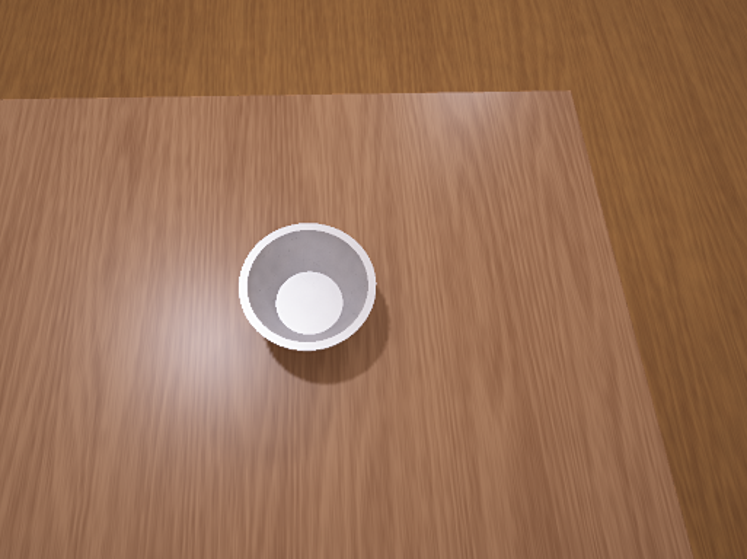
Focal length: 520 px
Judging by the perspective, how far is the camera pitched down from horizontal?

67 deg.

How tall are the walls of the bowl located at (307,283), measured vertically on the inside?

1.3 inches.

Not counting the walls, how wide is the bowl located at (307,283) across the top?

2.8 inches.

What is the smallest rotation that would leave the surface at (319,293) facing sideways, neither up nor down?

90 deg.

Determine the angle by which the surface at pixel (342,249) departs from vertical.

18 deg.

